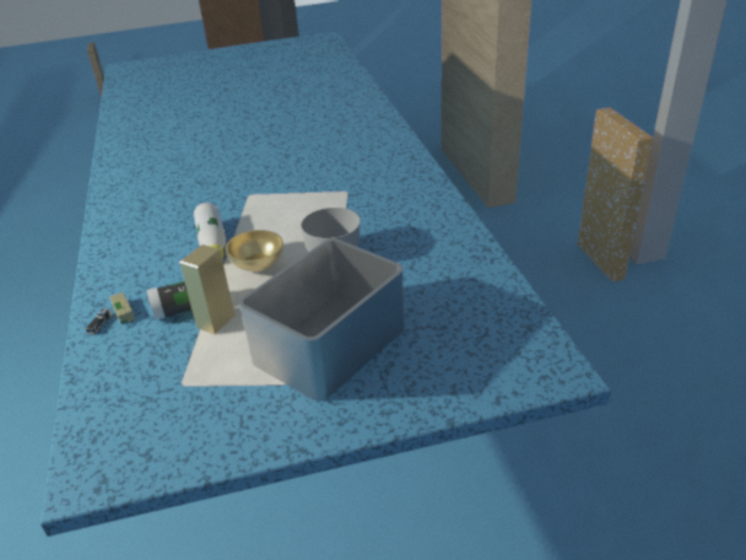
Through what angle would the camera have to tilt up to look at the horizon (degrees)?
36°

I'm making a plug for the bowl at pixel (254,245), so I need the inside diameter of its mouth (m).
0.092 metres

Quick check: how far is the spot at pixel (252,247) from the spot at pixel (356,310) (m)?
0.375 metres

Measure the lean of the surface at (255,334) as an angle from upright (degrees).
0°

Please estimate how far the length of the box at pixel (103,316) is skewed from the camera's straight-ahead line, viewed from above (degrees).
16°

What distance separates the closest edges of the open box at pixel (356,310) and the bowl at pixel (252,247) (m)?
0.119 metres

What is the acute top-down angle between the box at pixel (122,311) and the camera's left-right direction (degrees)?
60°

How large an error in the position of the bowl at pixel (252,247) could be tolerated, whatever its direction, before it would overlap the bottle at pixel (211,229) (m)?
0.010 metres

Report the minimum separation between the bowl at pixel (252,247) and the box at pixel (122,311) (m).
0.177 metres

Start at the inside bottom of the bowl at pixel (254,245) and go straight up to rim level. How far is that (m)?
0.035 metres

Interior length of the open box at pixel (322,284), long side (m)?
0.189 metres

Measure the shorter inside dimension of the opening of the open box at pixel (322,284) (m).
0.134 metres

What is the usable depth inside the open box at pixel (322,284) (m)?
0.104 metres

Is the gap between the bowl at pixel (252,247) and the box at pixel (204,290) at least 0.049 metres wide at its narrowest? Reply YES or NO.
YES

